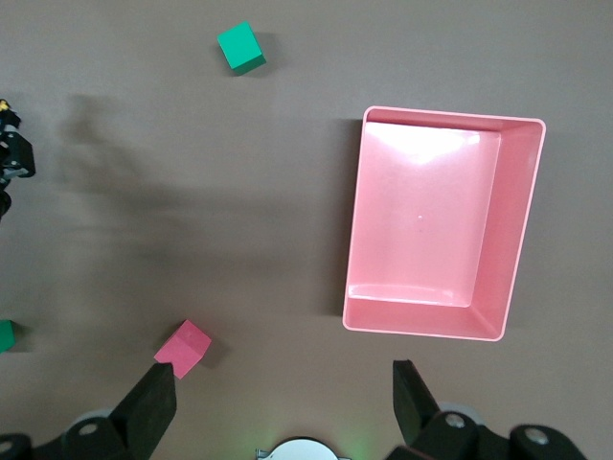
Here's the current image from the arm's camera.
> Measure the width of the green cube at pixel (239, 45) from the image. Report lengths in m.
about 0.047 metres
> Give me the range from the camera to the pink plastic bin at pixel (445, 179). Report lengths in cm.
about 59.9 centimetres
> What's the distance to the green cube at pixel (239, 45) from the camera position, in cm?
about 51.8 centimetres
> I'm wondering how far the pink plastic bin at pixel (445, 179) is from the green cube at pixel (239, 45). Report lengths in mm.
about 374 millimetres
